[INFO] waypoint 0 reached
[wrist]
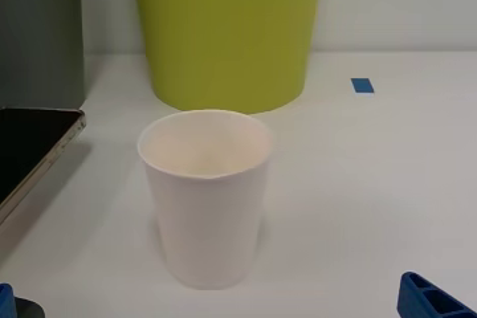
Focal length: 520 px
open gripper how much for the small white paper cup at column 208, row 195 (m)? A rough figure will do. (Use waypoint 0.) 0.06
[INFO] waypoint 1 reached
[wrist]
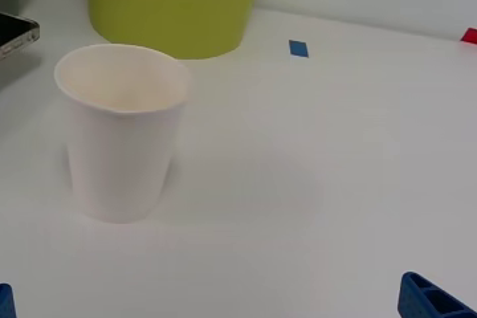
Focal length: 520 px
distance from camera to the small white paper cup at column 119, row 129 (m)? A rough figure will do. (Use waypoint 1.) 0.25
